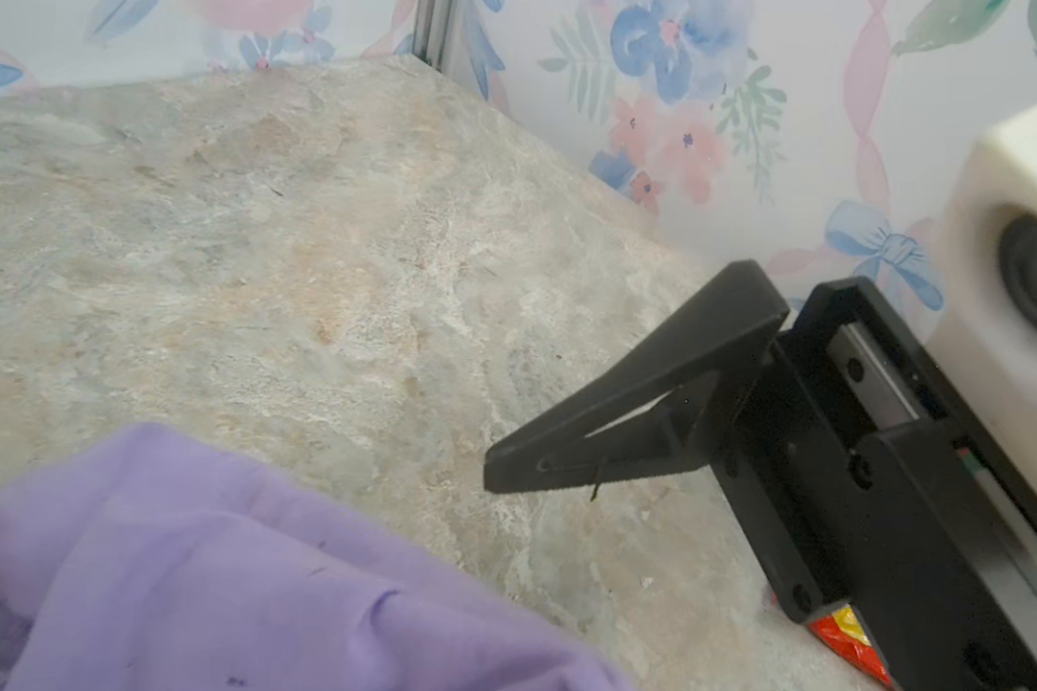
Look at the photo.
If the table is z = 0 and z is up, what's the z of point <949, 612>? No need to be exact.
190 mm
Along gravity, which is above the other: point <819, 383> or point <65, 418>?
Point <819, 383>
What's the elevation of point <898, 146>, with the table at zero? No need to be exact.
147 mm
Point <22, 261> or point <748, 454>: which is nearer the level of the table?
Point <22, 261>
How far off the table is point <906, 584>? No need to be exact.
185 mm
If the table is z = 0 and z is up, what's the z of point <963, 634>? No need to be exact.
190 mm
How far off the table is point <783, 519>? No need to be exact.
161 mm
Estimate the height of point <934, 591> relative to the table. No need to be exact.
190 mm
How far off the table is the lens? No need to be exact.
278 mm
